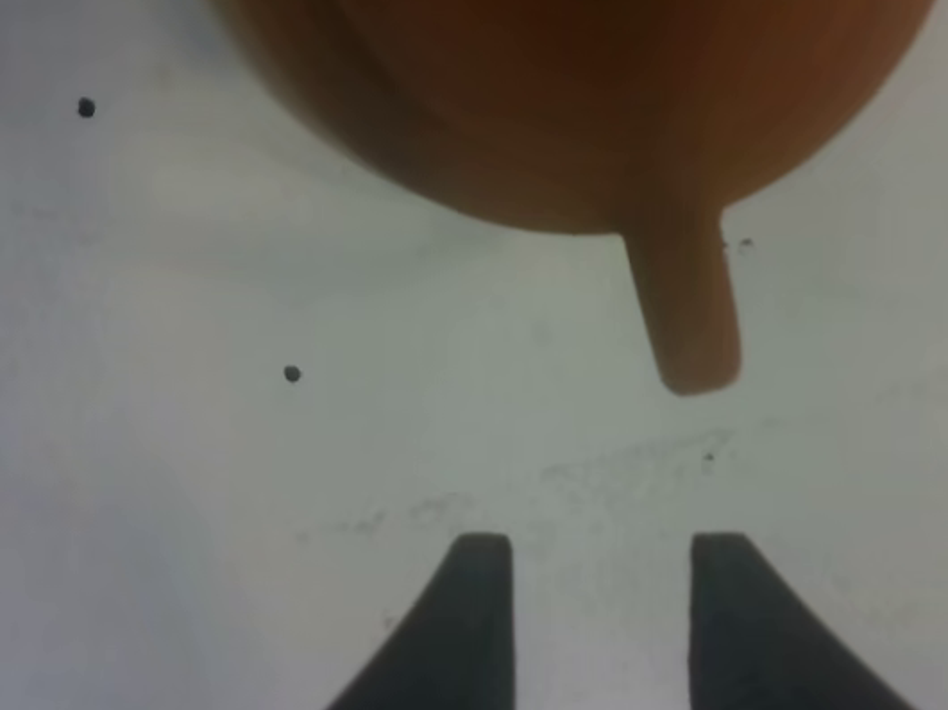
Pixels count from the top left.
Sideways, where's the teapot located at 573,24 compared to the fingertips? 0.4 centimetres left
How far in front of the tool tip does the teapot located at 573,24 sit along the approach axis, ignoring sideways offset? 0.6 centimetres
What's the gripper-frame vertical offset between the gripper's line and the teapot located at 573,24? 5.9 centimetres up
